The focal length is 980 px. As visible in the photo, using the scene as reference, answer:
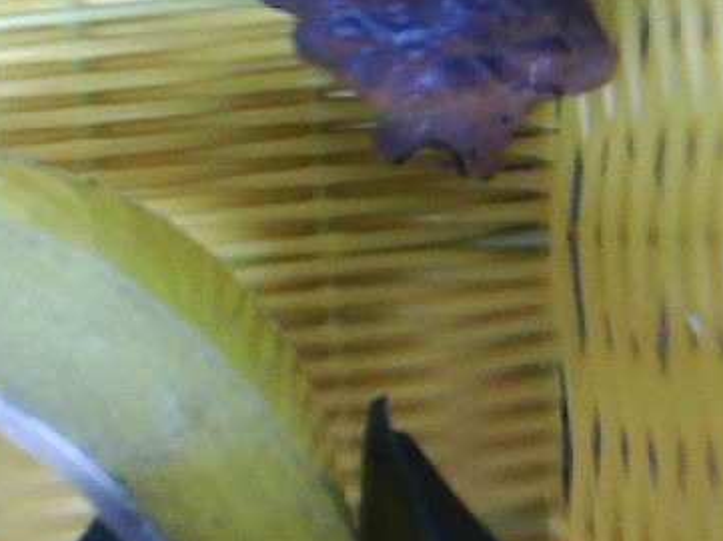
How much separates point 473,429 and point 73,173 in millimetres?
79

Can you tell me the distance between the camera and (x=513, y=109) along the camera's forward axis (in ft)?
0.477

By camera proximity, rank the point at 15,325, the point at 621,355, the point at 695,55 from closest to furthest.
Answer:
1. the point at 15,325
2. the point at 695,55
3. the point at 621,355

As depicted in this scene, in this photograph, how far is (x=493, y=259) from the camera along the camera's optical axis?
16.5 cm

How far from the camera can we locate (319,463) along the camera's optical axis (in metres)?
0.091

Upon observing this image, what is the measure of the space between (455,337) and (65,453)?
93 millimetres

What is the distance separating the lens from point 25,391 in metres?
0.082

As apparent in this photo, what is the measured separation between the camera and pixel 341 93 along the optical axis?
16.1cm

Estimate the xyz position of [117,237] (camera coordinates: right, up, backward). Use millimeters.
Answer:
(-22, 3, -89)

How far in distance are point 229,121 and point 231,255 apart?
22mm

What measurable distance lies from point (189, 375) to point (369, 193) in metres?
0.083

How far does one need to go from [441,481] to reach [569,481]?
70 millimetres

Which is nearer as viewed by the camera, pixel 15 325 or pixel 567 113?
pixel 15 325

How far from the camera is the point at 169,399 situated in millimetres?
84

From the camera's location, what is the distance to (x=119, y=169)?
6.36 inches

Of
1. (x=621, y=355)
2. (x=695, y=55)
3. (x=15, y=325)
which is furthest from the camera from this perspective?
(x=621, y=355)

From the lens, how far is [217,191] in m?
0.163

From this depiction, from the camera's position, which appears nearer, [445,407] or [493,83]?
[493,83]

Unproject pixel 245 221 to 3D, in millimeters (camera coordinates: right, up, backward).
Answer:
(-19, 8, -164)

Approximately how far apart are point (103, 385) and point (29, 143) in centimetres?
9.0

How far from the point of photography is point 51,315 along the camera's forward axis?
0.082m

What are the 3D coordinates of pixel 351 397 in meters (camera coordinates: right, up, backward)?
(-0.002, -0.021, -0.166)

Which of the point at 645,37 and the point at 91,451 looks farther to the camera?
the point at 645,37
